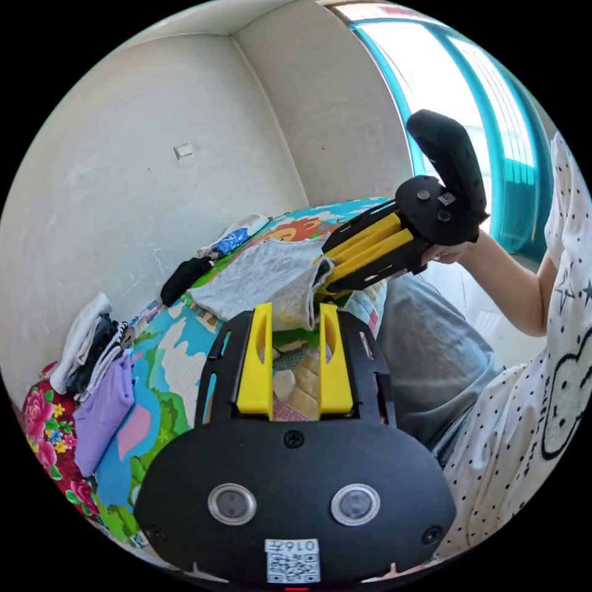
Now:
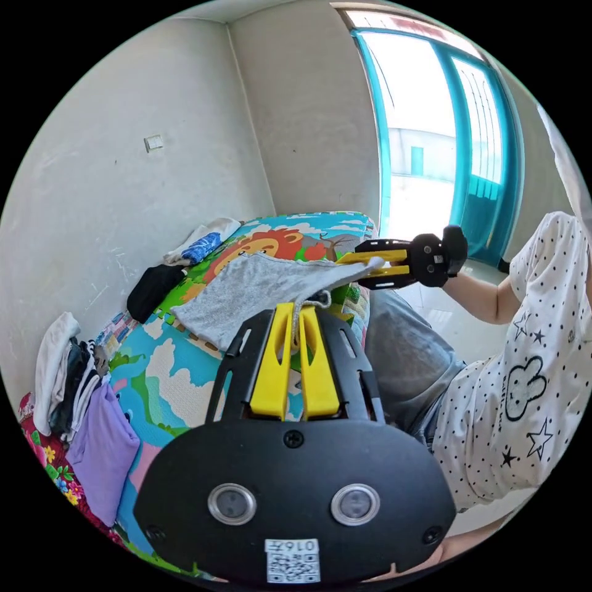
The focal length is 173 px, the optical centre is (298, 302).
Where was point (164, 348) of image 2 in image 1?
[178, 325]
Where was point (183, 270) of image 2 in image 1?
[210, 261]
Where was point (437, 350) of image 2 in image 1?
[471, 348]
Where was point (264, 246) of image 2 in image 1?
[283, 235]
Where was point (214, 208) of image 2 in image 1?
[247, 208]
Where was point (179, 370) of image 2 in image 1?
[181, 342]
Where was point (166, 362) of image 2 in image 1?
[175, 336]
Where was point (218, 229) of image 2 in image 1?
[246, 225]
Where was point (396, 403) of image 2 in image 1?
[414, 413]
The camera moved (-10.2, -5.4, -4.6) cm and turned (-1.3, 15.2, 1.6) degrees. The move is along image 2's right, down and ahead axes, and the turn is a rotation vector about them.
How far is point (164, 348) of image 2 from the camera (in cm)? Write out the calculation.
Same point in image 1: (178, 325)
Lens distortion: too large to triangulate
Estimated depth: about 39.4 cm
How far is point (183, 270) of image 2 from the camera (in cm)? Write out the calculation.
Same point in image 1: (210, 261)
Lens distortion: too large to triangulate
Estimated depth: about 65.7 cm
